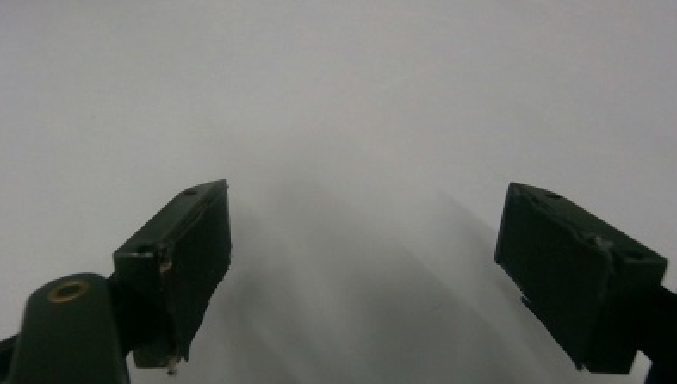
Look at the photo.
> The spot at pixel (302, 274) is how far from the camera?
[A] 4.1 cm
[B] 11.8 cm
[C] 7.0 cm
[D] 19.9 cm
B
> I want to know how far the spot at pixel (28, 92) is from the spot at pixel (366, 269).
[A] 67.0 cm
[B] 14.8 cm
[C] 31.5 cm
B
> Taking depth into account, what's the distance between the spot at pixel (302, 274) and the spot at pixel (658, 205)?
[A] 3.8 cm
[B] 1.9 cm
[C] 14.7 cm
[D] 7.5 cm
C
